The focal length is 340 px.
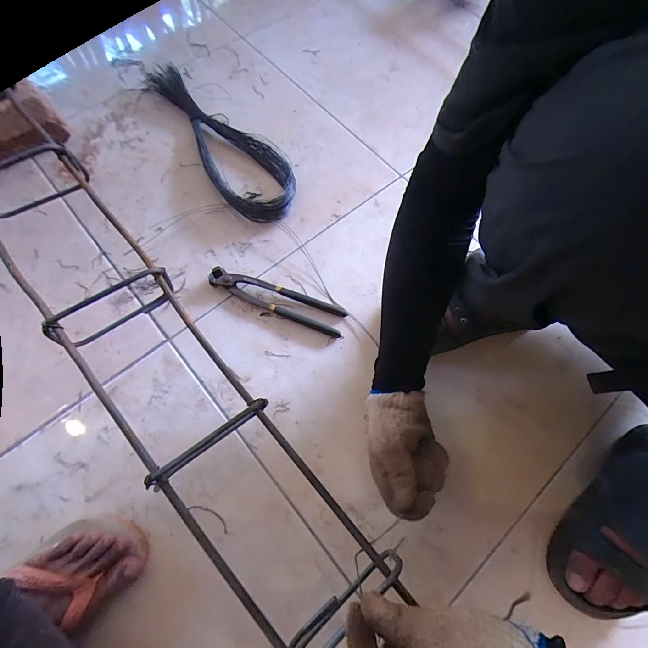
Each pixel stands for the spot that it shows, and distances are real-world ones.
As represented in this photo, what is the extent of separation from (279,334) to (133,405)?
223 mm

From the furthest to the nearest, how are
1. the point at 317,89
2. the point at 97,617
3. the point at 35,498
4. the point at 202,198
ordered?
the point at 317,89
the point at 202,198
the point at 35,498
the point at 97,617

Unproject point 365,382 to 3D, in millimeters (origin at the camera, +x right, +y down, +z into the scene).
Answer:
(61, 84, 489)

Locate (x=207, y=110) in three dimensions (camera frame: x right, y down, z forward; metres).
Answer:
(-0.218, -0.399, 0.628)

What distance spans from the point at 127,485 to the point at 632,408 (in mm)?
700

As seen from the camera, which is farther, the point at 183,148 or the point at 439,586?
the point at 183,148

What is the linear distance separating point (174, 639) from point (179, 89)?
83.7 cm

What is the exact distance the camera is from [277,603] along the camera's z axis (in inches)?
15.26

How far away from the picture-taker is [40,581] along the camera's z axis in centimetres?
34.7

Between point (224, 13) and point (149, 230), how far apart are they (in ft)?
1.701

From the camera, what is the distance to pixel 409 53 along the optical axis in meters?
0.732

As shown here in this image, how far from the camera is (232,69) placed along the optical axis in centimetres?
67.1

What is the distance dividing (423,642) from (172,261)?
544mm

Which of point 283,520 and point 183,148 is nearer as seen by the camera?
point 283,520

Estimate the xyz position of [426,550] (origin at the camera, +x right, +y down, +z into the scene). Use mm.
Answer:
(128, 284, 421)

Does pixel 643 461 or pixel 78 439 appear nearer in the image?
pixel 643 461

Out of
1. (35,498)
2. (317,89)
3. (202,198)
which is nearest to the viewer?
(35,498)

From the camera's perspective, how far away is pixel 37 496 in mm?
424

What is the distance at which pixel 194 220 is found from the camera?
1.824 ft

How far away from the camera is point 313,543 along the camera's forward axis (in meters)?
0.419

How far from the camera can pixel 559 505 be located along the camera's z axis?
0.443 meters

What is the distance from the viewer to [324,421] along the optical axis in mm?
471

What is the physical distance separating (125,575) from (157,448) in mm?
136
